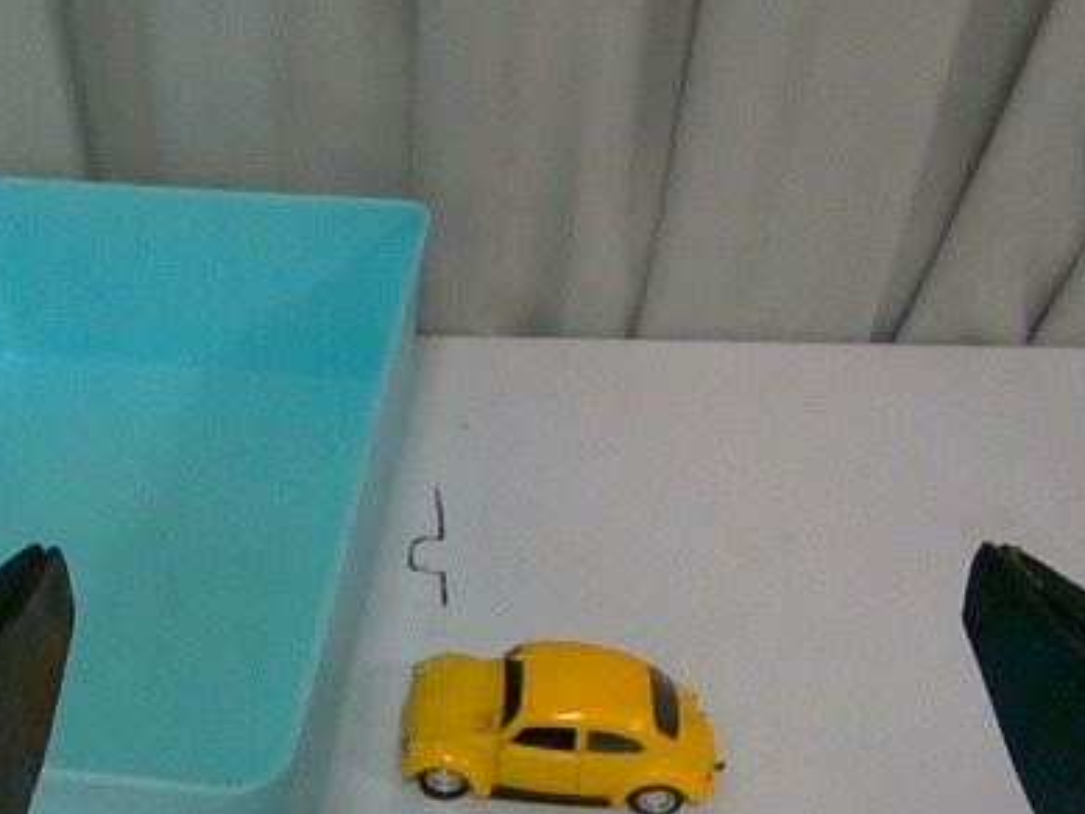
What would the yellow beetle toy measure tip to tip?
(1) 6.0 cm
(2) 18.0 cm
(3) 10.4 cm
3
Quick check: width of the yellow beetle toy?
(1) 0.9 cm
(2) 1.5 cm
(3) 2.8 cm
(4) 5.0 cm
4
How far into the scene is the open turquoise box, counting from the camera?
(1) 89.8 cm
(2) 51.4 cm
2
